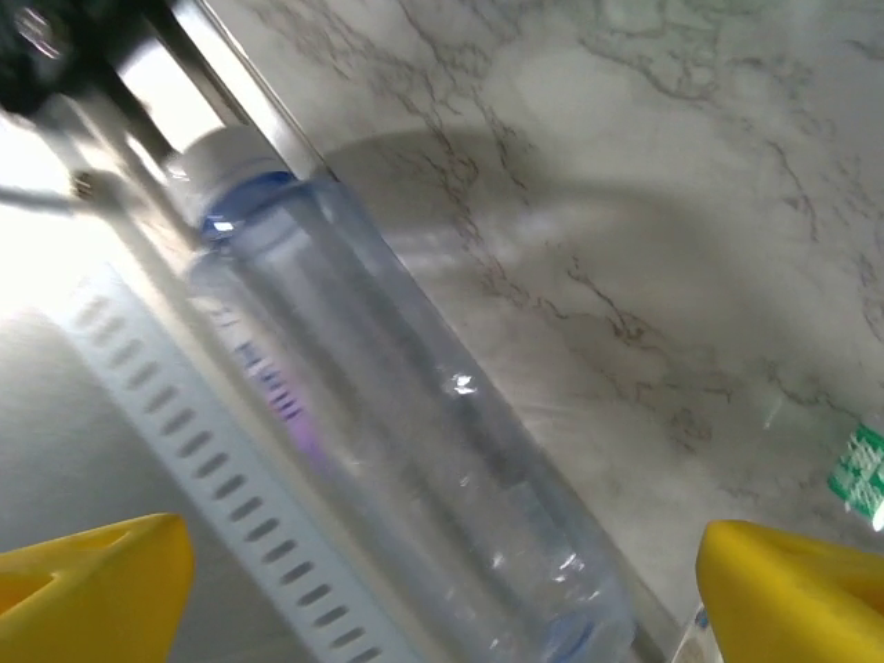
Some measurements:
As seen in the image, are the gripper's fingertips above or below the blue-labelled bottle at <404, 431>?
In the image, the gripper's fingertips are below the blue-labelled bottle at <404, 431>.
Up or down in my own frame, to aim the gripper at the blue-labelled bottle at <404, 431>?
It's down.
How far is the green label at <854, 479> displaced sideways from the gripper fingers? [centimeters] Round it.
Something like 11 centimeters to the right.
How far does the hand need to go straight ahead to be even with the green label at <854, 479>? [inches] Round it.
2 inches ahead.
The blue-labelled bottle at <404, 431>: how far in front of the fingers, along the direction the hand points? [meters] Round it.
0.09 meters.
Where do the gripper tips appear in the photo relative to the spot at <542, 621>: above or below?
In the photo, the gripper tips are above the spot at <542, 621>.
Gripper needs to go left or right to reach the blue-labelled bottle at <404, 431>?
Easy: left.
